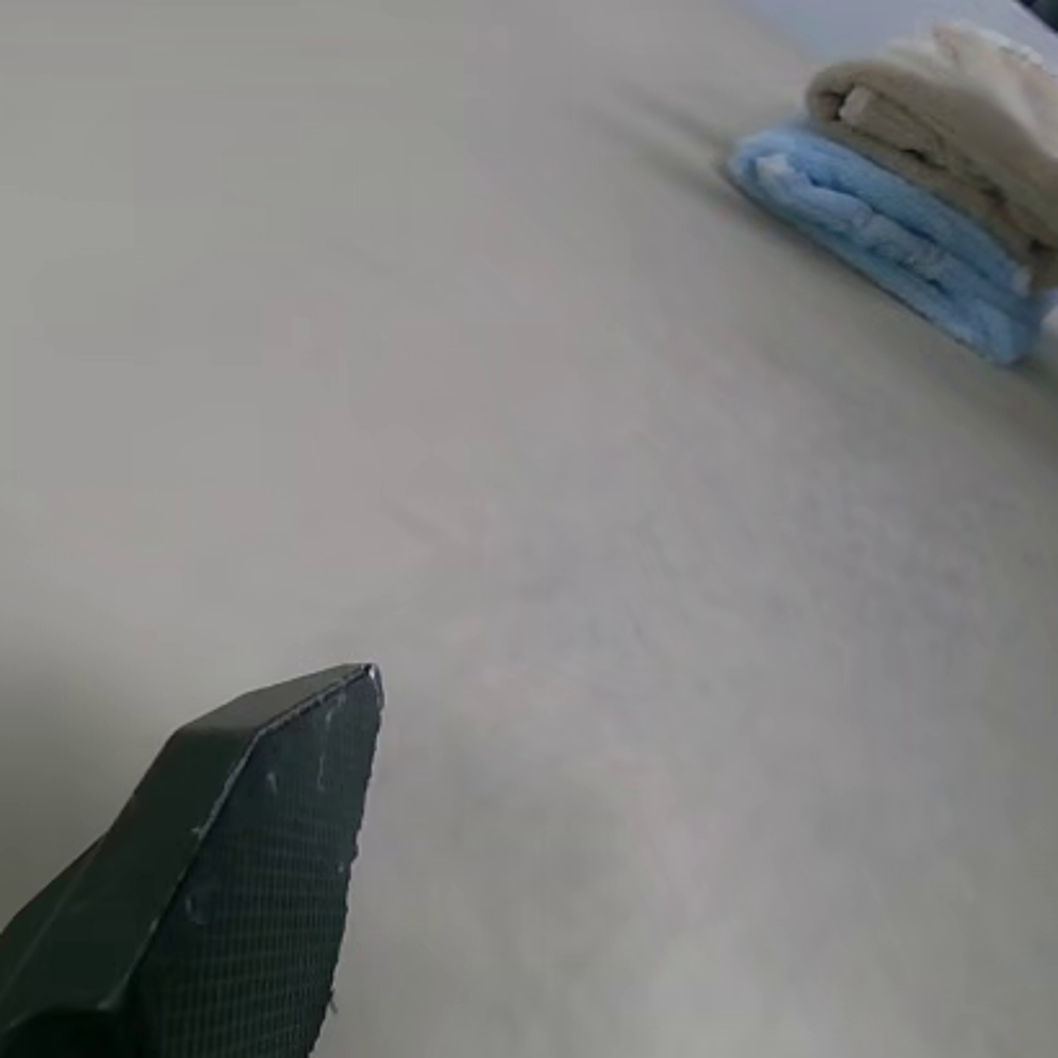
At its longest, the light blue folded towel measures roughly 151 millimeters.
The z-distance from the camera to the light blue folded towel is 425 millimeters.
